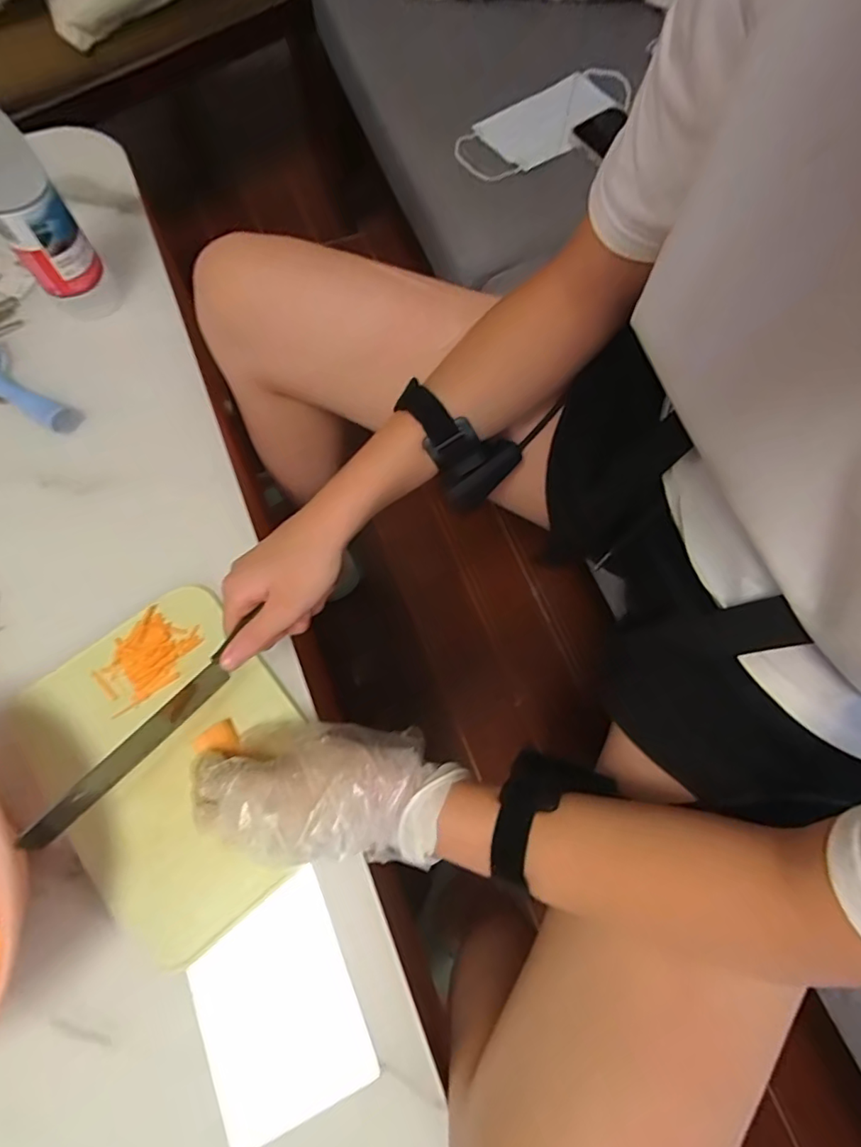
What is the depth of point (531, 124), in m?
0.63
